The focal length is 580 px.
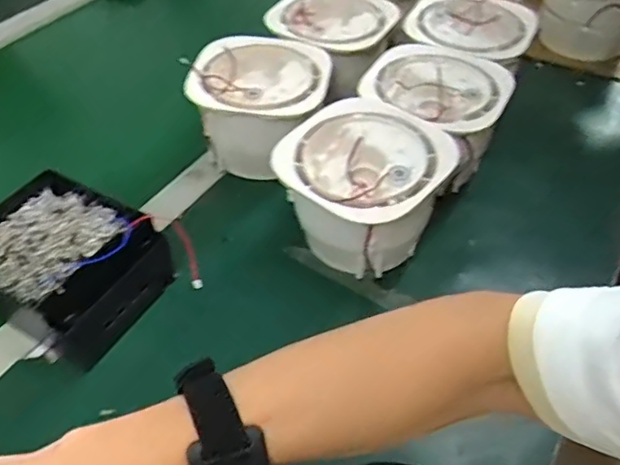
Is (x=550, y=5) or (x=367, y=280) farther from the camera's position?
(x=550, y=5)

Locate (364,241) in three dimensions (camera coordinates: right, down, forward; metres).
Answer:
(0.046, 0.007, 0.484)

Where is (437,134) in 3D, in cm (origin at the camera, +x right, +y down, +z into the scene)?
(11.3, -8.7, 51.3)

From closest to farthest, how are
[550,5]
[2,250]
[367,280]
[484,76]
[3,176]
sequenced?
1. [2,250]
2. [367,280]
3. [484,76]
4. [550,5]
5. [3,176]

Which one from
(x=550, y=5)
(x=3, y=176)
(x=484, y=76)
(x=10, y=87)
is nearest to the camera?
(x=484, y=76)

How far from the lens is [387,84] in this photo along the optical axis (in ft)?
1.92

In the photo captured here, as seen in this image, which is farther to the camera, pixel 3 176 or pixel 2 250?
pixel 3 176

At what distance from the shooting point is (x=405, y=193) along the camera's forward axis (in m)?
0.47

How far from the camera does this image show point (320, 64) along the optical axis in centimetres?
61.5

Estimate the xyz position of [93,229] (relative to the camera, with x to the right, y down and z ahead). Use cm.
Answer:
(-18.2, -0.2, 48.6)

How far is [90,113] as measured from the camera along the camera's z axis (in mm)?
1732

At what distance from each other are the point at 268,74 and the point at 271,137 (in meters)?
0.13

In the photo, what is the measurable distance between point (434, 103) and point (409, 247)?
16.2 centimetres

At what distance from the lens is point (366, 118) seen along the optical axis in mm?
539

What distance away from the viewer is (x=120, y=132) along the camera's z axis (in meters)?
1.80

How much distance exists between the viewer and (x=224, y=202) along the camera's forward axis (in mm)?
611

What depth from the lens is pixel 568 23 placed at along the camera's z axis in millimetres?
757

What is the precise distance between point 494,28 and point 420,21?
88mm

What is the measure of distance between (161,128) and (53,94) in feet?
1.04

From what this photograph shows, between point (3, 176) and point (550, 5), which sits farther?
point (3, 176)

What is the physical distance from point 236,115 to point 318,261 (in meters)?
0.16

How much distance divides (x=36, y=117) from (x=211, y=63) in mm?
1302

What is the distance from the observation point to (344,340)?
288mm
